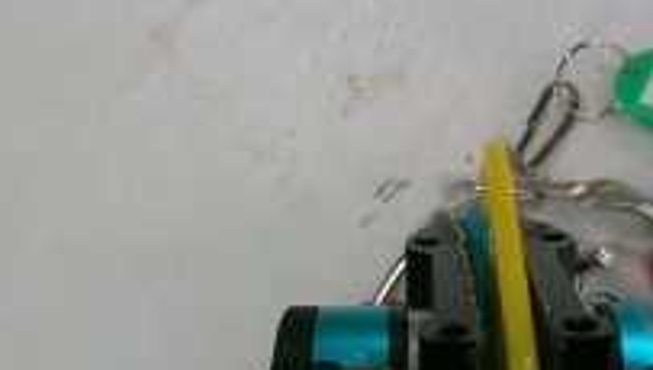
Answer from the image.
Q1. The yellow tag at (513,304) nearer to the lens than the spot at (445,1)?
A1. Yep.

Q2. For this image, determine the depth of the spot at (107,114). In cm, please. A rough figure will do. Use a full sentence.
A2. The spot at (107,114) lies at roughly 23 cm from the camera.

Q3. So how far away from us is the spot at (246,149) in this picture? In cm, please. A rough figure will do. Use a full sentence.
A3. The camera sees the spot at (246,149) at a depth of 20 cm.

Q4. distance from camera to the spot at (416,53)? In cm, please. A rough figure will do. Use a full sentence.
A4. The spot at (416,53) sits 19 cm from the camera.

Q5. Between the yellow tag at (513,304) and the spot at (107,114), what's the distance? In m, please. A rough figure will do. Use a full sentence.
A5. The segment joining the yellow tag at (513,304) and the spot at (107,114) has a length of 0.17 m.

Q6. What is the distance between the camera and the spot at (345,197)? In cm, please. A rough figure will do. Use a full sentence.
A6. The spot at (345,197) lies at roughly 18 cm from the camera.

